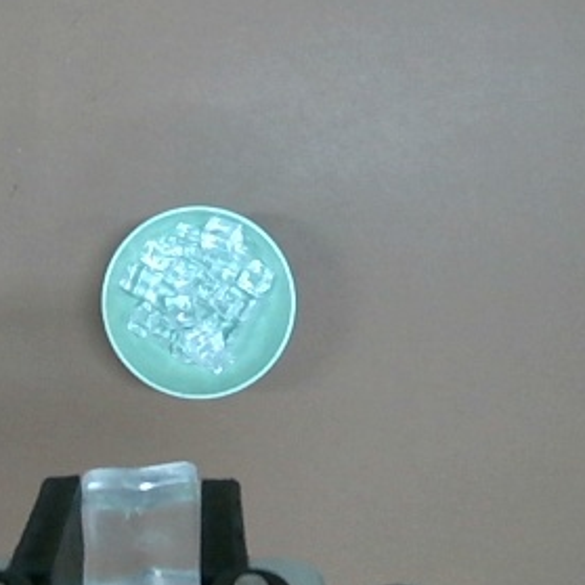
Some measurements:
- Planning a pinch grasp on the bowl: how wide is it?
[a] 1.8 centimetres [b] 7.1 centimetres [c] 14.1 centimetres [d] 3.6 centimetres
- [c]
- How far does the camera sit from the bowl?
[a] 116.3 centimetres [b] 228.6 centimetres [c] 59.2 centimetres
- [c]
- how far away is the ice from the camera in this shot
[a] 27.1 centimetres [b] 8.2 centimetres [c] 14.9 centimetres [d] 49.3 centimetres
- [c]
